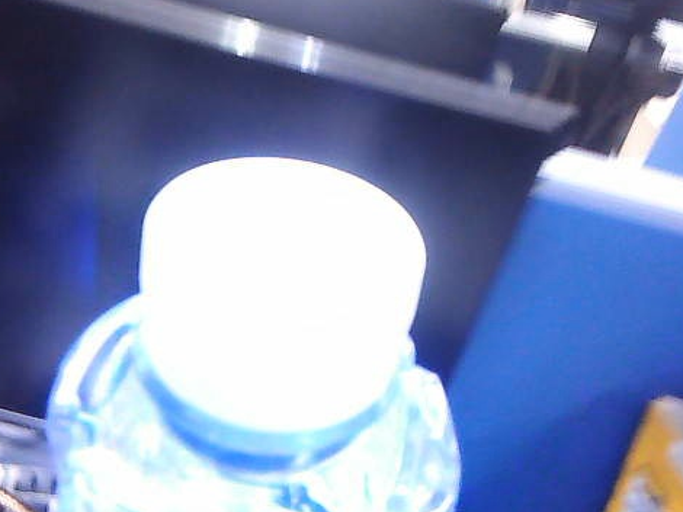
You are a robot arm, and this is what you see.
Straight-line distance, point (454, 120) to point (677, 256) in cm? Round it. 29 cm
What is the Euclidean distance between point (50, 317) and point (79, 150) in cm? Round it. 15 cm
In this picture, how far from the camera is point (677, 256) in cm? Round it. 57 cm
